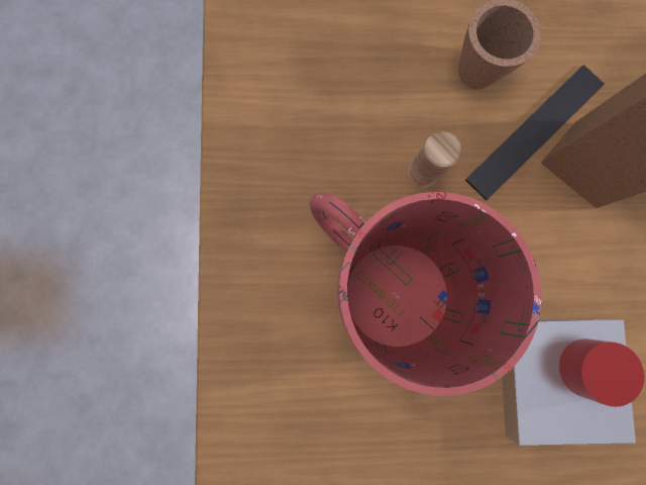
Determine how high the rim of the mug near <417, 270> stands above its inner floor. around 114 mm
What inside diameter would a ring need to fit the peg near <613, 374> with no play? around 38 mm
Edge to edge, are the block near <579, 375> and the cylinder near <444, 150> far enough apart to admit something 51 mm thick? yes
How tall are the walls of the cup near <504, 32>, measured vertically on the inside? around 48 mm
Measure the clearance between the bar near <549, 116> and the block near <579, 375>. around 87 mm
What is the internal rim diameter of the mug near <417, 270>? around 87 mm
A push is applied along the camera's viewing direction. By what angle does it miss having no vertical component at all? around 82 degrees
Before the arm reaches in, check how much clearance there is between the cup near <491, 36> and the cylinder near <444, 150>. around 56 mm
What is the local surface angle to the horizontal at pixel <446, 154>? around 0 degrees
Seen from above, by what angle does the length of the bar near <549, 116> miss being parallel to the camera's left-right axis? around 44 degrees
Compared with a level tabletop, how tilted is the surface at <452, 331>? around 84 degrees
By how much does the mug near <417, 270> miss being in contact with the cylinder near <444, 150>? around 36 mm
